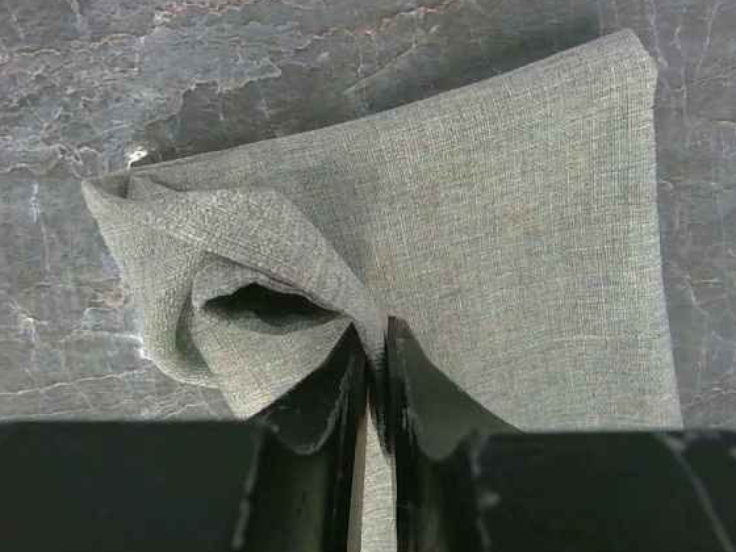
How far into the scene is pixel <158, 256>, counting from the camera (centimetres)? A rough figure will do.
Around 14 cm.

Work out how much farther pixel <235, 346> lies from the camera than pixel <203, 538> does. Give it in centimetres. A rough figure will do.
13 cm.

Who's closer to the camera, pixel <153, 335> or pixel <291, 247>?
Should be pixel <291, 247>.

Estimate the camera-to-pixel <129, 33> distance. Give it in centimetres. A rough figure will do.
Approximately 15 cm.

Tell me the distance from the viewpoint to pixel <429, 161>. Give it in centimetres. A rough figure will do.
It's about 16 cm away.

